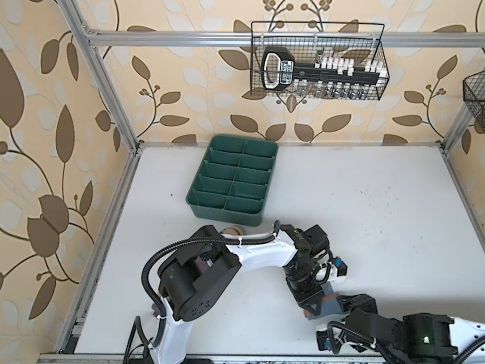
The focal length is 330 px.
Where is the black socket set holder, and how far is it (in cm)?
(326, 76), 84.7 cm
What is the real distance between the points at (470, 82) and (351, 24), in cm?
35.2
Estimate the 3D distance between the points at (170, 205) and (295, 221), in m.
0.411
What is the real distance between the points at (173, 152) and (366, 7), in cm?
78.7
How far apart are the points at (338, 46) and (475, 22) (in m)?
0.379
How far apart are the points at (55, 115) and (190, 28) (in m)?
0.424
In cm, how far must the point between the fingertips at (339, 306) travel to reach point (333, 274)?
7.7
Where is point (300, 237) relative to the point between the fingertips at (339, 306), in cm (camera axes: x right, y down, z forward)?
-10.1, -18.1, -8.7
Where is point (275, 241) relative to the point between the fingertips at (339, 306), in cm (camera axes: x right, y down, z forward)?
-15.4, -18.8, -16.1
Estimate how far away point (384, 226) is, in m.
1.022
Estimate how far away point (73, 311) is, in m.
0.899
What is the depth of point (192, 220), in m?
1.019
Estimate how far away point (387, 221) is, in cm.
103.5
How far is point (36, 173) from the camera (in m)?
0.778
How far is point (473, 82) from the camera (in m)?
0.863
